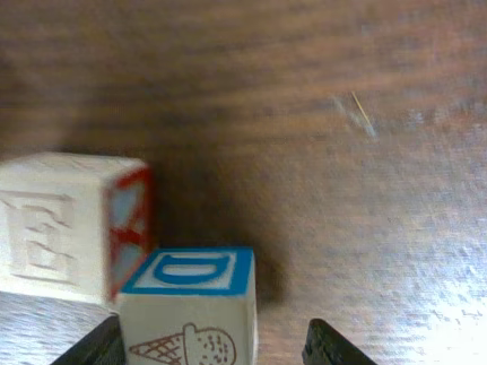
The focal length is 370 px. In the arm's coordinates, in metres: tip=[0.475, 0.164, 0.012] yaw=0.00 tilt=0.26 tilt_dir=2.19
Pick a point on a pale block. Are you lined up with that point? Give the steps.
Pale block: pixel (188, 314)
Going straight down, the gripper lands at: (212, 336)
Gap right in the picture ≈ -0.004 m
Gap up in the picture ≈ 0.014 m
Picture right, in the arm's axes = (cos(yaw), sin(yaw)) = (cos(0.00), sin(0.00)) = (1.000, 0.000)
Picture up, in the arm's axes = (-sin(yaw), cos(yaw)) = (0.000, 1.000)
Move = gap right * picture right + gap up * picture up = -0.004 * (1.000, 0.000) + 0.014 * (0.000, 1.000) = (-0.004, 0.014) m
Target = tip + move = (0.475, 0.164) + (-0.004, 0.014) = (0.471, 0.178) m
Length of the move = sqrt((-0.004)^2 + 0.014^2) = 0.015 m
Lined up (within 0.02 m)? 0.015 < 0.02, so yes
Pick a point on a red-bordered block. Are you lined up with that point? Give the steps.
Red-bordered block: pixel (130, 193)
Going straight down, the gripper lands at: (212, 336)
Gap right in the picture ≈ -0.023 m
Gap up in the picture ≈ 0.036 m
Picture right, in the arm's axes = (cos(yaw), sin(yaw)) = (cos(0.00), sin(0.00)) = (1.000, 0.000)
Picture up, in the arm's axes = (-sin(yaw), cos(yaw)) = (0.000, 1.000)
Move = gap right * picture right + gap up * picture up = -0.023 * (1.000, 0.000) + 0.036 * (0.000, 1.000) = (-0.023, 0.036) m
Target = tip + move = (0.475, 0.164) + (-0.023, 0.036) = (0.452, 0.200) m
Length of the move = sqrt((-0.023)^2 + 0.036^2) = 0.043 m
Lined up (within 0.02 m)? 0.043 >= 0.02, so no
